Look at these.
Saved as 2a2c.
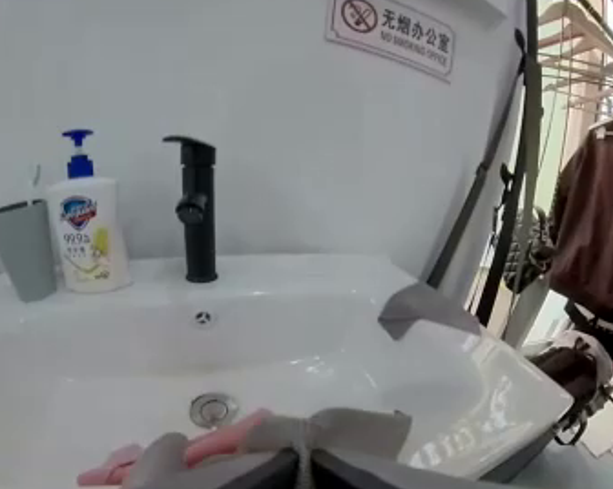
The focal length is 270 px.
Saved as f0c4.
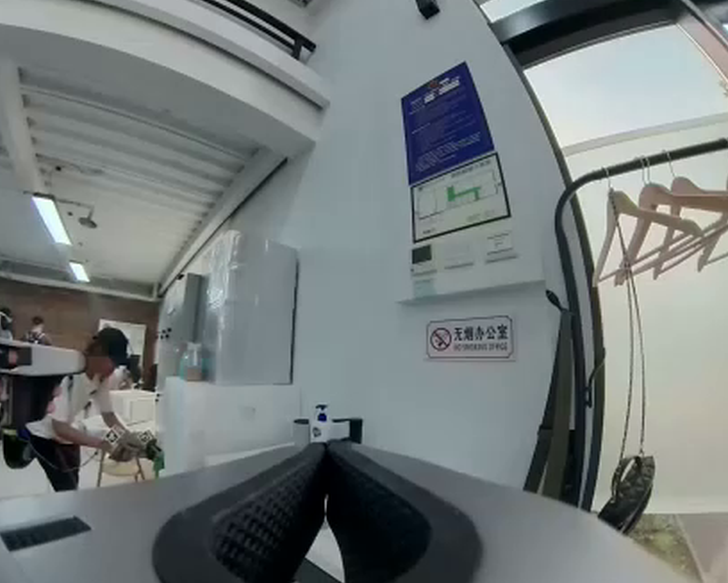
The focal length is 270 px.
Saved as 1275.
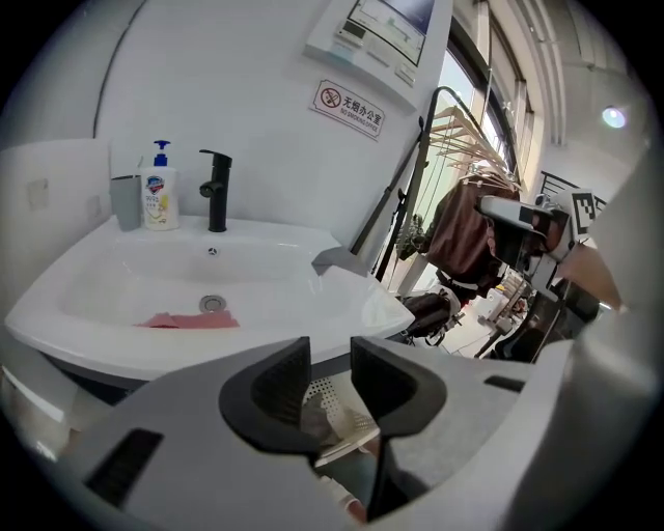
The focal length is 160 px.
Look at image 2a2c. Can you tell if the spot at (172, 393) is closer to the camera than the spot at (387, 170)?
Yes.
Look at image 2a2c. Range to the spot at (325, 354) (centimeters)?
39.4
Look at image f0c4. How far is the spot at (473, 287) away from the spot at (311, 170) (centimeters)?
117.4
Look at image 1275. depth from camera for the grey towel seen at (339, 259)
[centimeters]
39.5
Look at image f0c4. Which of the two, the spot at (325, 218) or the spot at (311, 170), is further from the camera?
spot at (311, 170)
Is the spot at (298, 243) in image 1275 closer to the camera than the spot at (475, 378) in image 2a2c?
No.
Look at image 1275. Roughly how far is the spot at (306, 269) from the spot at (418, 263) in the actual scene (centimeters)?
140.7
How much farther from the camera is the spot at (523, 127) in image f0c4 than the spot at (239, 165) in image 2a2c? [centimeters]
21.8
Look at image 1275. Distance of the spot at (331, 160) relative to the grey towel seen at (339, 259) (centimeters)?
32.7
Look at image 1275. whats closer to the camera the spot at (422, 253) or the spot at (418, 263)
spot at (422, 253)
